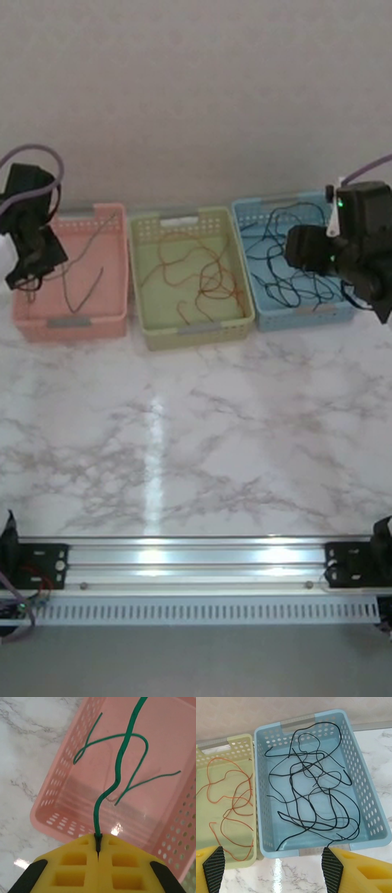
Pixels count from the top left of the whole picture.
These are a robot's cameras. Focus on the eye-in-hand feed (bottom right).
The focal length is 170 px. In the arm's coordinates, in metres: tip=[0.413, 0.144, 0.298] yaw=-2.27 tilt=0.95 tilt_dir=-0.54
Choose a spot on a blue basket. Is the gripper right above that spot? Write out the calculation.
Blue basket: pixel (371, 809)
Spot straight below the gripper: (303, 872)
Offset right in the picture ≈ 0.131 m
Offset up in the picture ≈ 0.100 m
Picture right, in the arm's axes = (cos(yaw), sin(yaw)) = (cos(-2.27), sin(-2.27)) = (-0.644, -0.765)
Picture up, in the arm's axes = (-sin(yaw), cos(yaw)) = (0.765, -0.644)
Move = offset right · picture right + offset up · picture up = 0.131 · (-0.644, -0.765) + 0.100 · (0.765, -0.644) = (-0.008, -0.165) m
Target = tip + move = (0.413, 0.144) + (-0.008, -0.165) = (0.405, -0.021) m
Length of the move = √((-0.008)² + (-0.165)²) = 0.165 m
Lined up (within 0.02 m)? 0.165 ≥ 0.02, so no
